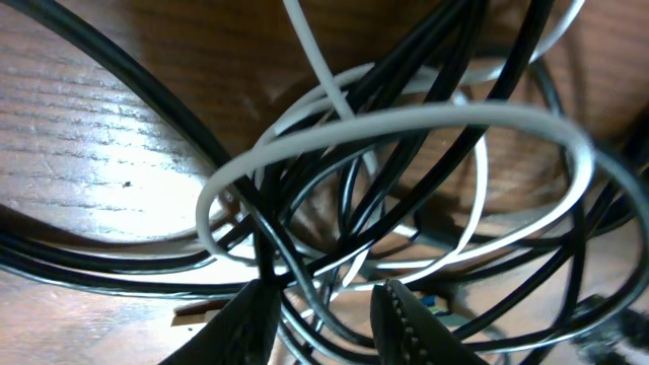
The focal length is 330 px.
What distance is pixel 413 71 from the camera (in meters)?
0.079

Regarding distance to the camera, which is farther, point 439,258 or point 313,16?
point 439,258

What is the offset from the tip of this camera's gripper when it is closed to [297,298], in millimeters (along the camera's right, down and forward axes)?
(-11, 12, 35)

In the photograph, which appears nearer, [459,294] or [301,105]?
[301,105]

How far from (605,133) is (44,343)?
221mm

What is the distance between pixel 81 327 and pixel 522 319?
0.706ft

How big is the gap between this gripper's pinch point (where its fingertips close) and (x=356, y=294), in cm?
5.0

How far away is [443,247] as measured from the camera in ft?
0.425

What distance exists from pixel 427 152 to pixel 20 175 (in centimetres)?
11.6

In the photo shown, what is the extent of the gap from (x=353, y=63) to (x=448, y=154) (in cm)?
3.7

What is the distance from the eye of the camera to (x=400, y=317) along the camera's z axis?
0.242 ft

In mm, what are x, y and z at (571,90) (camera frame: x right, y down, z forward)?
(83, -31, 110)

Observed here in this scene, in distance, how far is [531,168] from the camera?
12.6 cm

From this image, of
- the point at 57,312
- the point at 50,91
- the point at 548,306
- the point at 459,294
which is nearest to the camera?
the point at 50,91

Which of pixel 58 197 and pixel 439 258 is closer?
pixel 58 197

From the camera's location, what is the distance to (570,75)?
0.351ft

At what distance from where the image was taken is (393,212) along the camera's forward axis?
3.92 inches

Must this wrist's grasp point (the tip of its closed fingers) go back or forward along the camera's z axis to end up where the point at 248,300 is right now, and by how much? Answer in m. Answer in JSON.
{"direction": "back", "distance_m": 0.017}

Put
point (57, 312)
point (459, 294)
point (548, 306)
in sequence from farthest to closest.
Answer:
1. point (548, 306)
2. point (459, 294)
3. point (57, 312)

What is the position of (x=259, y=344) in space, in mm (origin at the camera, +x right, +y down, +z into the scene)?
(-17, 41, 82)

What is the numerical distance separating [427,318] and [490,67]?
0.243 ft

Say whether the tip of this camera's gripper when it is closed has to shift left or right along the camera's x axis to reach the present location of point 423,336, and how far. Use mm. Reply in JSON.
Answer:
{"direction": "right", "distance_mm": 20}

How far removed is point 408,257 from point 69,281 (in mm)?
117

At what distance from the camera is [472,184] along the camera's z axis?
0.402 ft

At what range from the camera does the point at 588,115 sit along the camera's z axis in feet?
0.387

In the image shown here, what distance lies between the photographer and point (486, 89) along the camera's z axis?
0.103 meters

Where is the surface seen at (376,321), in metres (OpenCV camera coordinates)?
(0.014, 0.040, 0.094)
